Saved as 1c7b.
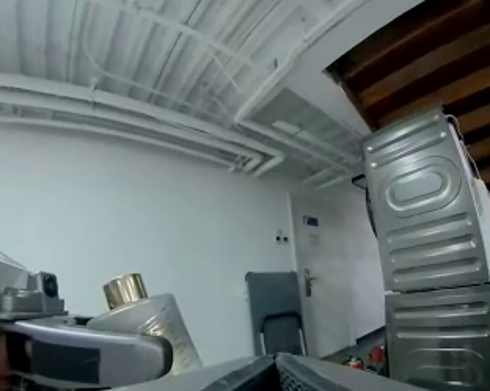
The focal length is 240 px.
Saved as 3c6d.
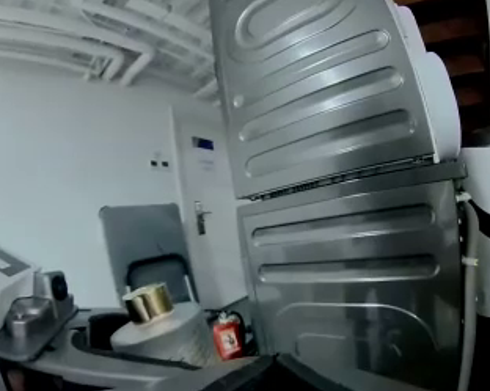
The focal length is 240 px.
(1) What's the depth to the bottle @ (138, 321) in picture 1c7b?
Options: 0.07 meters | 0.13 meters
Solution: 0.13 meters
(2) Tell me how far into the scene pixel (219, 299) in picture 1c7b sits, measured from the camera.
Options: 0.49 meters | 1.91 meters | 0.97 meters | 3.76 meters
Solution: 1.91 meters
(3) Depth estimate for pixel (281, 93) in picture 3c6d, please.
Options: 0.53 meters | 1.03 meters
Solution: 0.53 meters
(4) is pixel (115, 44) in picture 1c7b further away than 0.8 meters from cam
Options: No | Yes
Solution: Yes
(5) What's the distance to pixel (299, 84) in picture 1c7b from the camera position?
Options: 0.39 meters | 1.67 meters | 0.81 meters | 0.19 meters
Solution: 1.67 meters
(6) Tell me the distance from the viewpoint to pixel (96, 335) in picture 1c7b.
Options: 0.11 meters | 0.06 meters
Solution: 0.11 meters
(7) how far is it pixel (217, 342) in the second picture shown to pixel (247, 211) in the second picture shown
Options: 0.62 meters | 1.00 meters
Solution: 0.62 meters
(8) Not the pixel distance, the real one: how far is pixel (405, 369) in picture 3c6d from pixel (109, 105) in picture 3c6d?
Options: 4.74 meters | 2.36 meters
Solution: 2.36 meters
